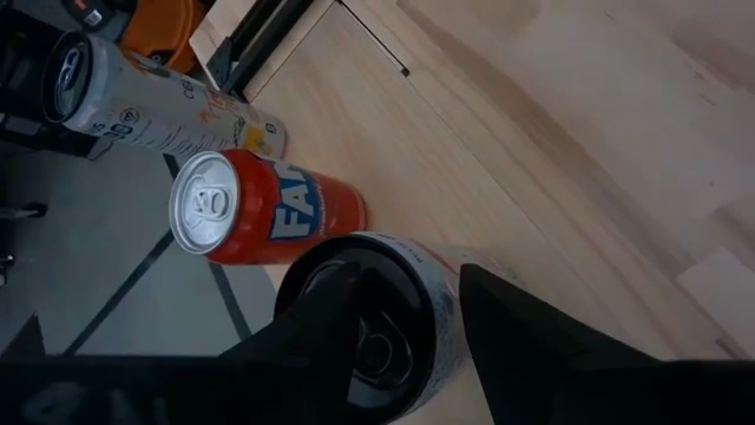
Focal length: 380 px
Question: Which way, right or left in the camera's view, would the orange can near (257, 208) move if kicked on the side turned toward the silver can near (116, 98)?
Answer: right

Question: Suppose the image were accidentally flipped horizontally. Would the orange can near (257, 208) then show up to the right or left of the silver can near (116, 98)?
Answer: left

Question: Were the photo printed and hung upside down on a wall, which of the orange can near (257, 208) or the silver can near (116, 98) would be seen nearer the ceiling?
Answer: the orange can

